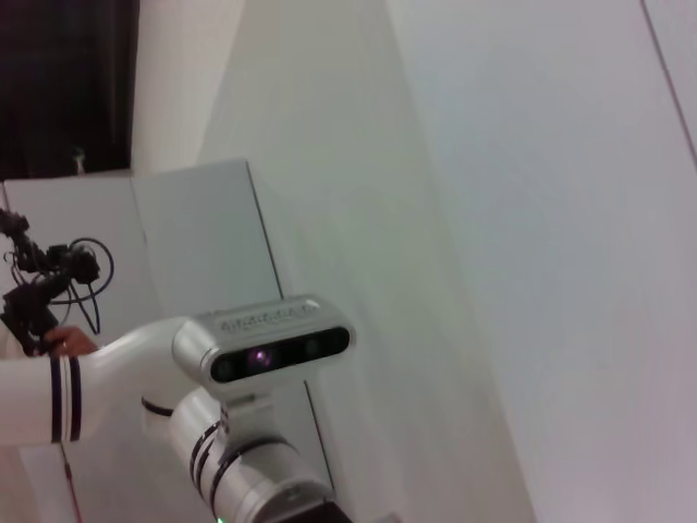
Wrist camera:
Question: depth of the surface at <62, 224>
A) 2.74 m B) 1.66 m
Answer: B

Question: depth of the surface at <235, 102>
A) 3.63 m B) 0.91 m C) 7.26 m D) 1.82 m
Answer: D

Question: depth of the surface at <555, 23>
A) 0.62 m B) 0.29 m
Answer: A

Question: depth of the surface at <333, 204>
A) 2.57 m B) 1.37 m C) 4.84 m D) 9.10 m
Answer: B

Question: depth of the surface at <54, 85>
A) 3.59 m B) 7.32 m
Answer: A

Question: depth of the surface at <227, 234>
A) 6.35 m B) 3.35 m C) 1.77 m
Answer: C

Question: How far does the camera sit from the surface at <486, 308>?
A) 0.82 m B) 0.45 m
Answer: A

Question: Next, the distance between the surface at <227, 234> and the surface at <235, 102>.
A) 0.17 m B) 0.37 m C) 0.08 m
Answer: B

